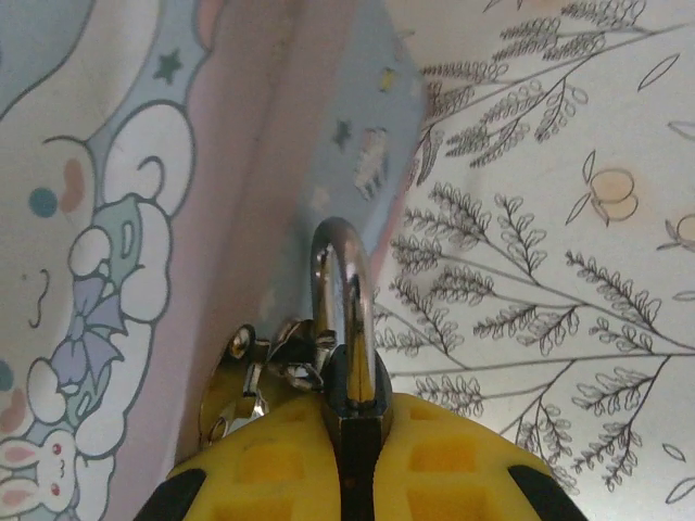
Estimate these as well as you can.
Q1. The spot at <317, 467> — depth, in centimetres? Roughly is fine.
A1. 7 centimetres

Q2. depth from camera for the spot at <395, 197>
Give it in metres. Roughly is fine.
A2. 0.13 metres

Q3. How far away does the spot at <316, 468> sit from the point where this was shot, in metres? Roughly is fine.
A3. 0.07 metres

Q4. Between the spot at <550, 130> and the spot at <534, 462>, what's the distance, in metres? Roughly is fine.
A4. 0.09 metres

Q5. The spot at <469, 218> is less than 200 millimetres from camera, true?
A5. yes

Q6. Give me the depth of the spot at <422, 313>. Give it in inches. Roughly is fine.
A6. 5 inches

